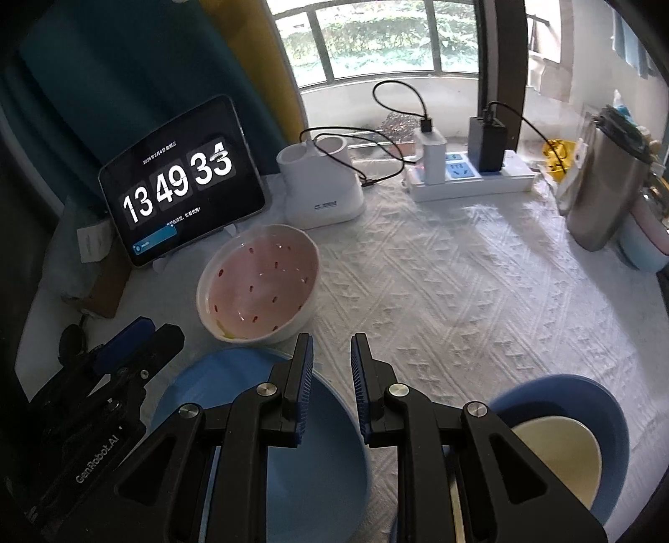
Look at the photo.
dist the blue plastic bowl @ (310, 451) to the surface at (295, 130): 37.3 cm
the white textured counter @ (460, 301) range from camera: 21.8 cm
distance between the white textured counter @ (460, 301) and the black tablet clock @ (182, 180): 36.7 cm
distance camera to the black tablet clock @ (182, 180): 29.5 cm
measured depth of the surface at (226, 333): 20.1 cm
